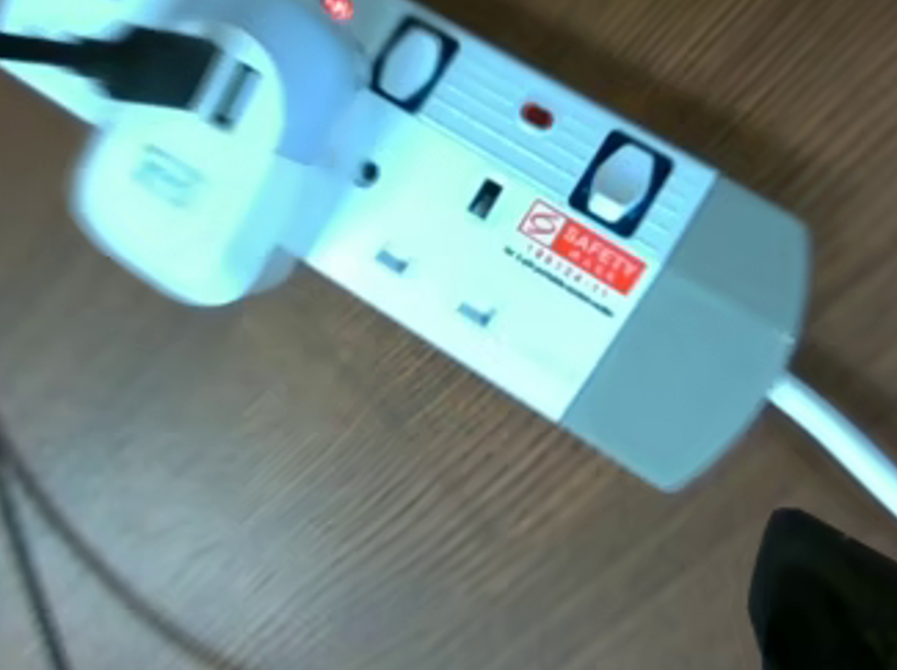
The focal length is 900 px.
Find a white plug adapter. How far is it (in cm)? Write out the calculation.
Position in the image: (205, 186)
Endpoints: (147, 279), (307, 12)
Apparent size = √((307 - 147)² + (279 - 12)²) = 311 px
Real size ≈ 6.8 cm
Depth = focal length × real size / apparent size = 900 × 6.8 / 311 = 19.7 cm
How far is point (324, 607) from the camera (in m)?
0.250
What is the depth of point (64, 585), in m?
0.276
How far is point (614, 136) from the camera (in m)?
0.199
